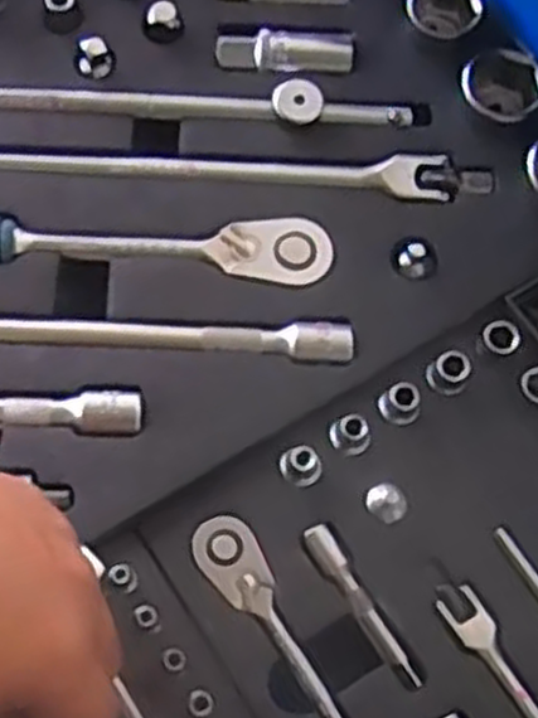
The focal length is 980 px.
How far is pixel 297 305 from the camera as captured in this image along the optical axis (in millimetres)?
435

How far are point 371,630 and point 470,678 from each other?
0.042 metres

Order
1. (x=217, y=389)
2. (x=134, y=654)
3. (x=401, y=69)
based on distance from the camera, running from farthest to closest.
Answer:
(x=401, y=69) → (x=217, y=389) → (x=134, y=654)

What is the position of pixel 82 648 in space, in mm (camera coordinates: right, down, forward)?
(-61, 94, 311)

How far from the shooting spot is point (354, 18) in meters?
0.488

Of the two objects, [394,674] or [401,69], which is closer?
[394,674]

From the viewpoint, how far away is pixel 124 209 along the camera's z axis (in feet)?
1.464

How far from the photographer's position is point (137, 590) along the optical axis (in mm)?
383

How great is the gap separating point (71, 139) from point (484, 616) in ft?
0.913

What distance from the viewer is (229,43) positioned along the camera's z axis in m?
0.478

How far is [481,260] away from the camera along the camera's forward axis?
0.449 metres

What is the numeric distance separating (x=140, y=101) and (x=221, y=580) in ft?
0.744

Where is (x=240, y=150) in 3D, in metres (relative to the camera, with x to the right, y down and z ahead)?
(-0.014, -0.097, 0.463)

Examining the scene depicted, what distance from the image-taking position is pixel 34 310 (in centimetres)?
42.7

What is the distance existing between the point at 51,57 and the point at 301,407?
0.213 m

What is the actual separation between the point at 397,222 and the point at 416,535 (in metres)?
0.143

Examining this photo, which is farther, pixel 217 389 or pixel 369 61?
pixel 369 61

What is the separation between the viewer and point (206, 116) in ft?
1.534

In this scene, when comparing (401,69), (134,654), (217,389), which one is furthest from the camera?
(401,69)

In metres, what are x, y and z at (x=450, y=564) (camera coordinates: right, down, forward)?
(0.073, 0.084, 0.402)

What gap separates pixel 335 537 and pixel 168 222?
0.160 meters

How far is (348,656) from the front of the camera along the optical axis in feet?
1.268
